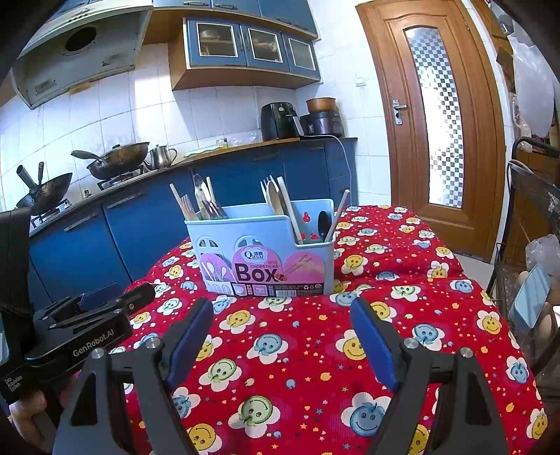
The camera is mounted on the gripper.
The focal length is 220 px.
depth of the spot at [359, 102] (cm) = 125
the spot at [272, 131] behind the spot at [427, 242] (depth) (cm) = 92
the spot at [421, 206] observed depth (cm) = 126
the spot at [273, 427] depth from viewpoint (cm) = 12
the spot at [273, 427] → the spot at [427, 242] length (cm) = 36
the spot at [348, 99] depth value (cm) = 130
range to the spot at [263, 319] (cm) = 23
